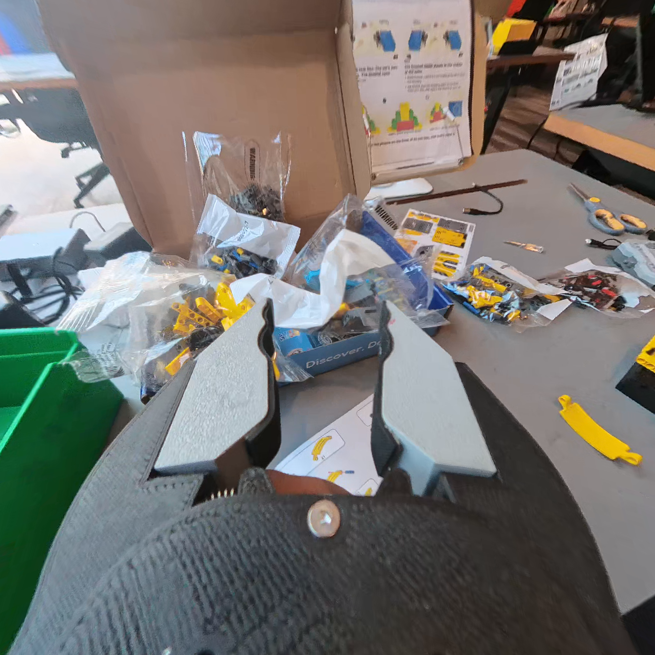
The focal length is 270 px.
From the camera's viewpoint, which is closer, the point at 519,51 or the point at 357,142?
the point at 357,142

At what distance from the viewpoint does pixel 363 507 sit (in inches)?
2.02

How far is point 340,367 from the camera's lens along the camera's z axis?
1.054ft

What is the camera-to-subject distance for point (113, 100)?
32.5 cm

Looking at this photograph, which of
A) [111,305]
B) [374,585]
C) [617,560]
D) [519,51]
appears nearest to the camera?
[374,585]

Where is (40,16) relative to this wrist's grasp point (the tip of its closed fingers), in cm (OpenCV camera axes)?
(-27.3, -28.1, 10.9)

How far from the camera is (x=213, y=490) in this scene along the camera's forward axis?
6.2 centimetres

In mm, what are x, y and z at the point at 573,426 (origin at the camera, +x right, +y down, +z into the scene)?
(247, 99, 277)

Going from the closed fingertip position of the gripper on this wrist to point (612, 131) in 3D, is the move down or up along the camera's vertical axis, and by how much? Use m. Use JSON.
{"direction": "up", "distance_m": 0.421}

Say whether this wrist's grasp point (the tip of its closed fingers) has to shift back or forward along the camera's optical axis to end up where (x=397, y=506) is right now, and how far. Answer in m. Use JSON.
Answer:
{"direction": "back", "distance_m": 0.101}

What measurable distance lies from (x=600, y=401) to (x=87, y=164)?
132.81 inches

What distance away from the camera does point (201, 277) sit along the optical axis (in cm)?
23.2

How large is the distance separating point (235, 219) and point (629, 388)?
0.478 metres

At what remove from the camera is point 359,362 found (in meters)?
0.325

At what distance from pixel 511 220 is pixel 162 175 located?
23.42 inches

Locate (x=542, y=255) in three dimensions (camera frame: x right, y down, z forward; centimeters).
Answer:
(35.9, -12.0, 46.0)

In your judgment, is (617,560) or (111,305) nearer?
(111,305)

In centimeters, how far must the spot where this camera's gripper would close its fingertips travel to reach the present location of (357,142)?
34.1

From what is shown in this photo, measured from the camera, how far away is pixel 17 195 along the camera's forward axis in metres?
2.021

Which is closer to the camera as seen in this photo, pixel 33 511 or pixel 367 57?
pixel 33 511

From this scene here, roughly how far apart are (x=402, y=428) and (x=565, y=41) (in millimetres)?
6211

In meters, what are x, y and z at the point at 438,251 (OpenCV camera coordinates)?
(0.178, -0.122, 0.440)

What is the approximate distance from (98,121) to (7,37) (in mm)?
2267

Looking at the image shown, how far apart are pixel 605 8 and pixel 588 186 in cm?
362.4

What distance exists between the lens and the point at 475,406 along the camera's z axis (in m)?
0.076

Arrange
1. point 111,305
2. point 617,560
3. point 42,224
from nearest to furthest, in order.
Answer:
point 111,305
point 617,560
point 42,224

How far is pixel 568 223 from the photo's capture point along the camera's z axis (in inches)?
20.66
